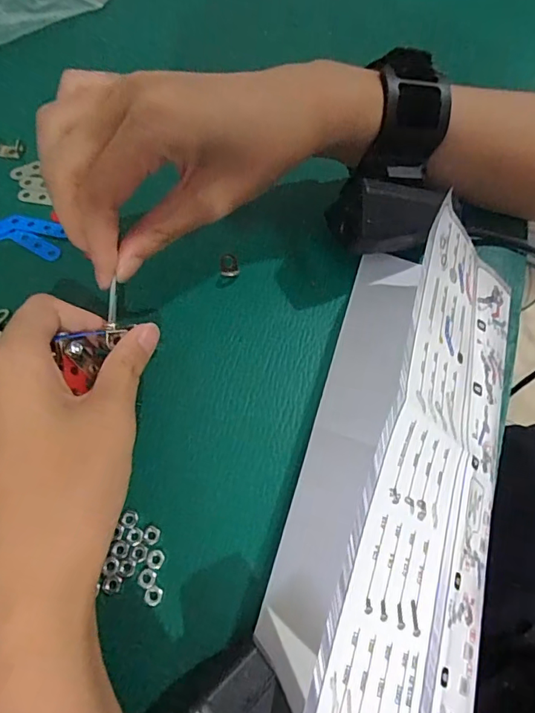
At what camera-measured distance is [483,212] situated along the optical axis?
29.5 cm

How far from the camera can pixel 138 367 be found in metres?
0.21

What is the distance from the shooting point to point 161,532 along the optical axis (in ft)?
0.67

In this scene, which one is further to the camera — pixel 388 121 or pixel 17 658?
pixel 388 121

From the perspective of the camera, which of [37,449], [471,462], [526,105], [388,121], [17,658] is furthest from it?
[526,105]

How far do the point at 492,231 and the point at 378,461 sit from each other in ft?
0.62

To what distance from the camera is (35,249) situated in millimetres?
266

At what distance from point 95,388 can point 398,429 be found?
11.7cm

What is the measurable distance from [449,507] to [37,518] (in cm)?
15.0

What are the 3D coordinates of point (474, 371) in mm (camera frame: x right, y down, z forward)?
(97, 7, 230)

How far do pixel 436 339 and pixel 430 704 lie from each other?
13.2cm

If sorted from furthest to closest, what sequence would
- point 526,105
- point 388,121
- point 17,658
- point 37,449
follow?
1. point 526,105
2. point 388,121
3. point 37,449
4. point 17,658

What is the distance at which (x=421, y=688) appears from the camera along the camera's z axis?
168 millimetres

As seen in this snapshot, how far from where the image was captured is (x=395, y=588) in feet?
0.56

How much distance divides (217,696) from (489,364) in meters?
0.18

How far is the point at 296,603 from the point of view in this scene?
0.20m

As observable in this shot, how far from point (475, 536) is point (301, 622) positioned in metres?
0.08

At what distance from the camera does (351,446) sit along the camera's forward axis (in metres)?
0.23

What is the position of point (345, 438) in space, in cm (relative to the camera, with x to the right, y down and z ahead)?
(3.7, 3.8, 23.1)

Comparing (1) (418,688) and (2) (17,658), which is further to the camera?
(1) (418,688)

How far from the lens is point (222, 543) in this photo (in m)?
0.21

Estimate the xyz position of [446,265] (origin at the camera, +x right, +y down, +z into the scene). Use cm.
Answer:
(8.4, -4.4, 23.0)

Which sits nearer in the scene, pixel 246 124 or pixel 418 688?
pixel 418 688
